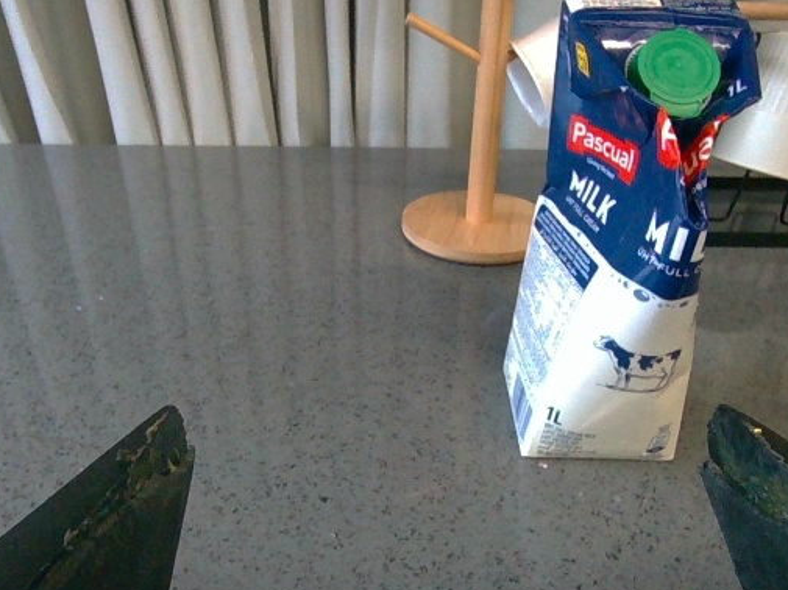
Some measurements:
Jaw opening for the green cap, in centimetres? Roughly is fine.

The span of the green cap from edge to edge is 3 cm.

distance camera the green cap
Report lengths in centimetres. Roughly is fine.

The camera is separated from the green cap by 22 cm.

